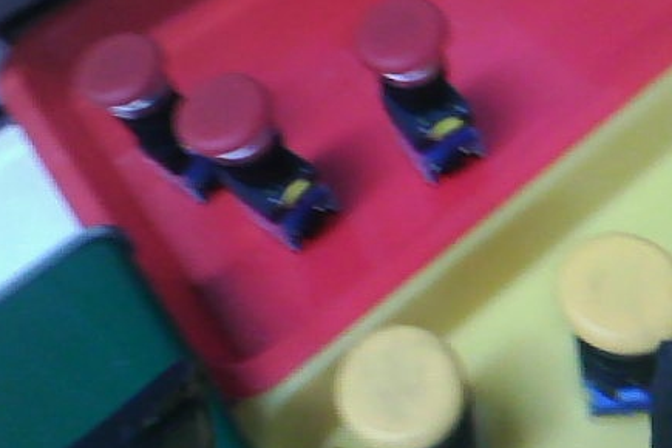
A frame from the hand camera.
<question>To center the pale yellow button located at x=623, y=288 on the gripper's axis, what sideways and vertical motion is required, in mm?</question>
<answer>Move 55 mm to the right and 31 mm down.</answer>
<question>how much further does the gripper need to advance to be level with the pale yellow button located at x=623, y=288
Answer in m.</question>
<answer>The pale yellow button located at x=623, y=288: 0.103 m.</answer>
